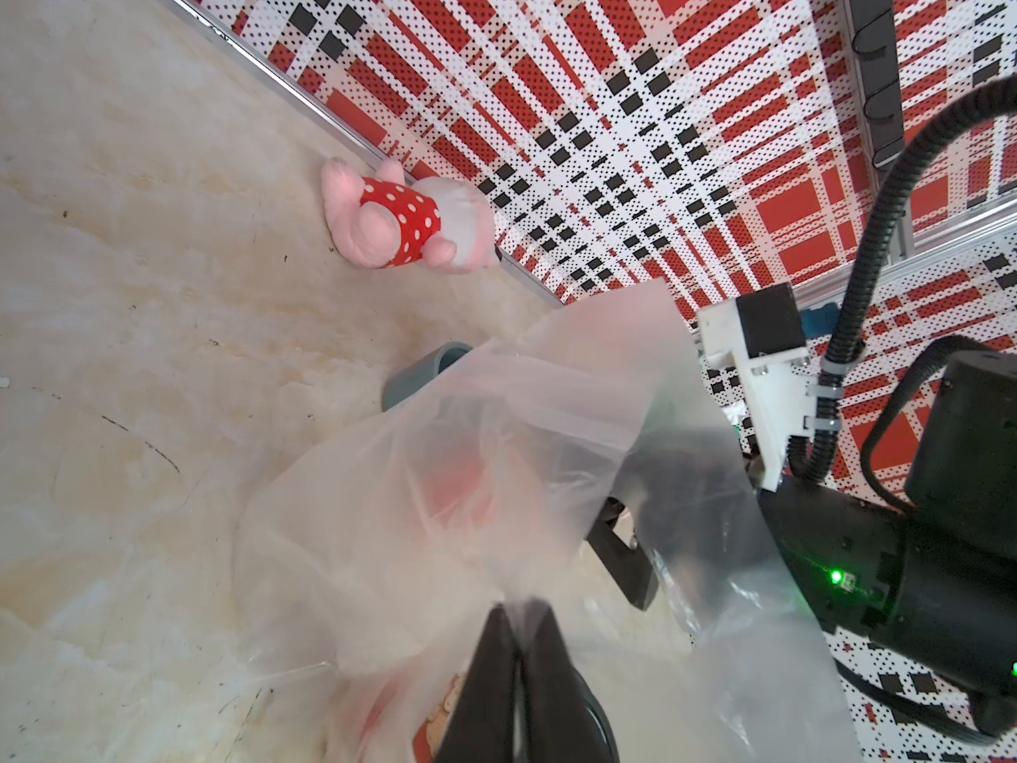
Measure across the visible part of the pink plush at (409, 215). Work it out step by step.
Actual size ≈ 16.2 cm
Endpoints: (325, 210), (493, 220)
Size in pixels = √((493 - 325)² + (220 - 210)²) = 168 px
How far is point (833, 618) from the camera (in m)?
0.20
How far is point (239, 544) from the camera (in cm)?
27.2
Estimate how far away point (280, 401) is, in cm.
32.1
